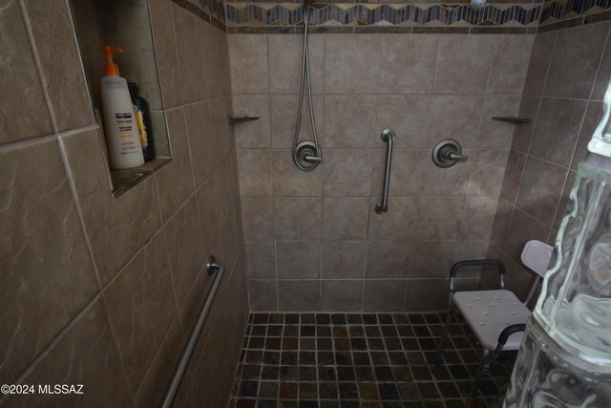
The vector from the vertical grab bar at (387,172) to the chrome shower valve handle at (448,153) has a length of one foot.
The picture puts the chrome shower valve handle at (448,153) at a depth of six feet.
